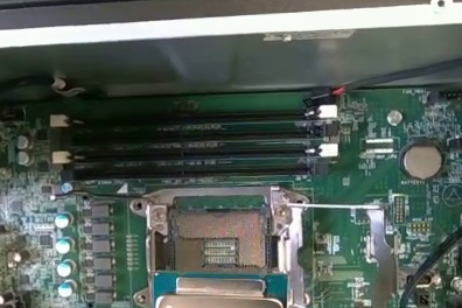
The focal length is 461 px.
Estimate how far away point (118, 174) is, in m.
0.276
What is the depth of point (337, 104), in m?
0.263
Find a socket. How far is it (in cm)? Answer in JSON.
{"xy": [217, 241], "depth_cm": 26.8}
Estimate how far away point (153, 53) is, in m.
0.186
